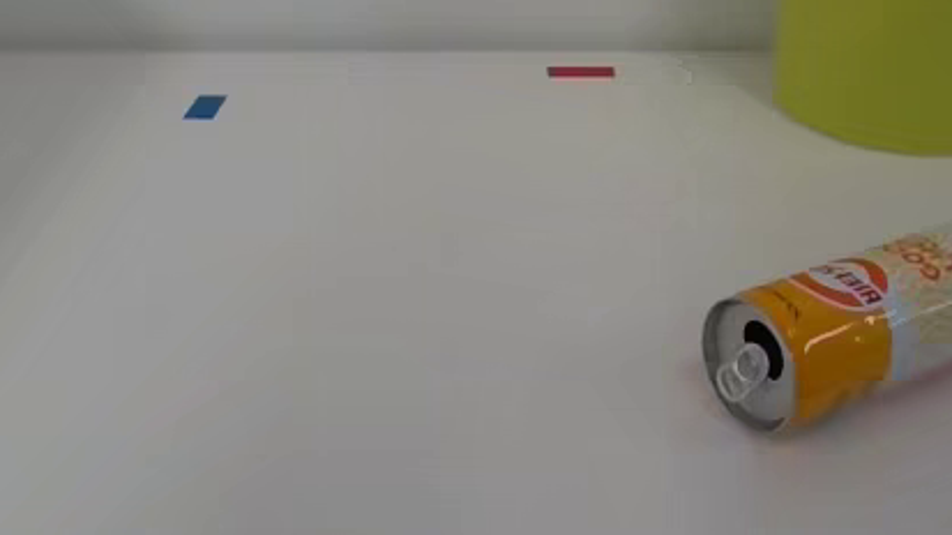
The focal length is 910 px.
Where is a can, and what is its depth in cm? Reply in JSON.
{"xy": [805, 347], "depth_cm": 30.9}
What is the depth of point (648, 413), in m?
0.35
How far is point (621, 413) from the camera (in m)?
0.35
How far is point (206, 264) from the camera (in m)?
0.43
